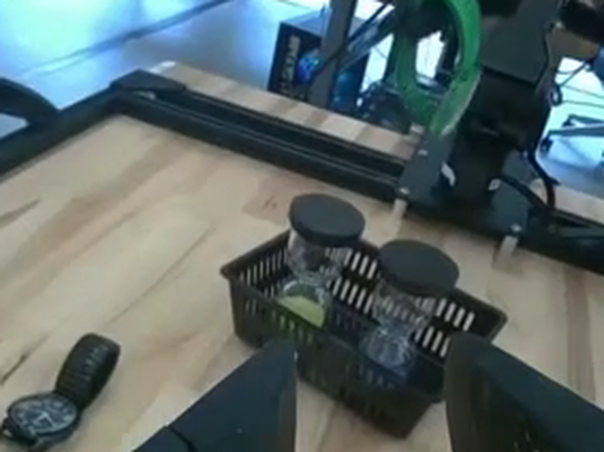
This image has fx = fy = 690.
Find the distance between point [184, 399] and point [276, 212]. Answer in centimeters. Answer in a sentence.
That's roughly 24.6 cm.

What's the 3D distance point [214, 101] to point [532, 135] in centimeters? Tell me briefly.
Estimated: 34.0 cm.

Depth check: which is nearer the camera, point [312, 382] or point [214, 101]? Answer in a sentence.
It's point [312, 382].

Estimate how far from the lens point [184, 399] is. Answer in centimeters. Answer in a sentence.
I'd estimate 39.9 cm.

